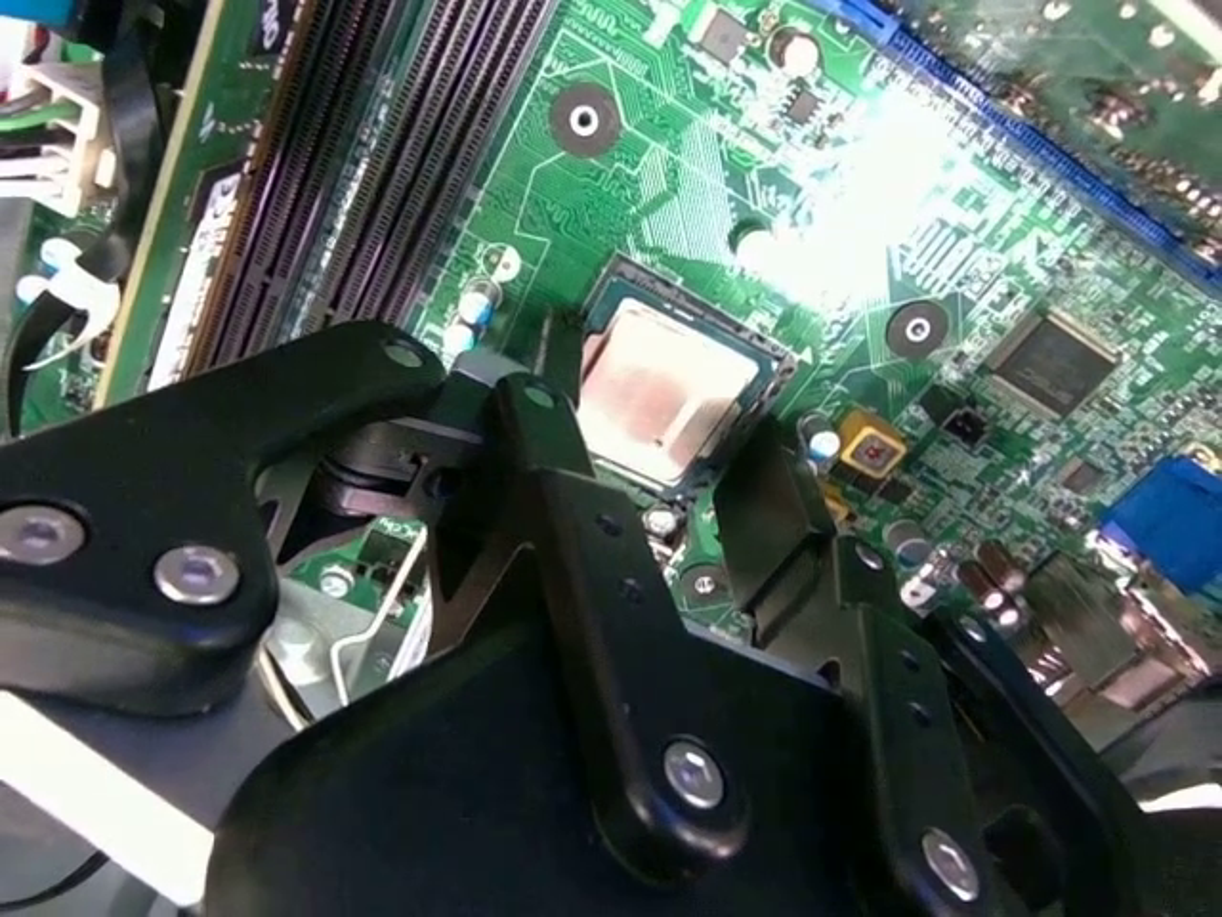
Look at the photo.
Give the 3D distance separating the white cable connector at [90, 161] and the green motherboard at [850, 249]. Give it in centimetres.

12.6 centimetres

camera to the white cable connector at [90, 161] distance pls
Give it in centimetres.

11.1 centimetres

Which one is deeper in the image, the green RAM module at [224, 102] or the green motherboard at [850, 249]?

the green motherboard

